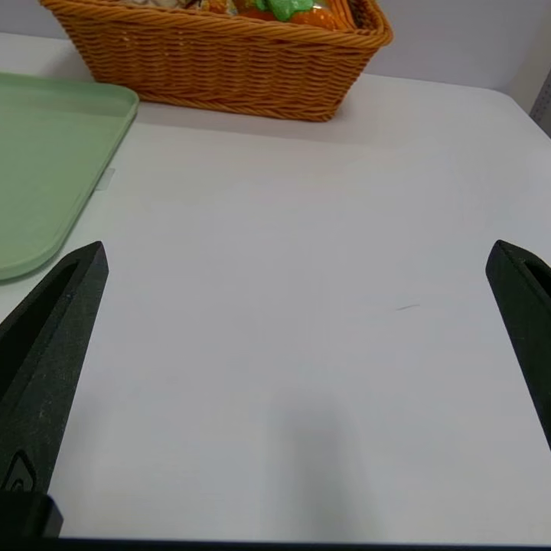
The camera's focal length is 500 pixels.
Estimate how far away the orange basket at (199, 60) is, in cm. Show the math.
Actual size ≈ 24.6 cm
Opposite edges: (84, 60), (369, 60)
Size in pixels = 369 - 84 = 285 px
Distance from the camera = focal length * actual size / size in pixels = 500 * 24.6 / 285 = 43.2 cm
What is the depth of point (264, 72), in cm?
42.2
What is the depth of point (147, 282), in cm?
27.5
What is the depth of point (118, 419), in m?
0.21
